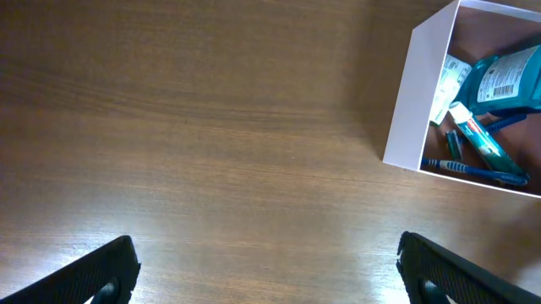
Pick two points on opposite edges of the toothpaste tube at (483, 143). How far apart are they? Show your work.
Actual size ≈ 12.4 cm
Endpoints: (449, 106), (510, 173)
Apparent size = √((510 − 449)² + (173 − 106)²) = 91 px
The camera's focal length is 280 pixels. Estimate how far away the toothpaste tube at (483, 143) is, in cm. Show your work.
Distance from the camera = focal length × actual size ÷ apparent size = 280 × 12.4 ÷ 91 = 38.2 cm
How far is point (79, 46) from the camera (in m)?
0.378
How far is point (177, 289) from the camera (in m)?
0.401
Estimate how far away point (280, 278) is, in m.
0.401
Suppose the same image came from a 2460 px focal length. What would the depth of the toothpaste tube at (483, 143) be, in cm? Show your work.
Distance from the camera = focal length × actual size ÷ apparent size = 2460 × 12.4 ÷ 91 = 335.2 cm
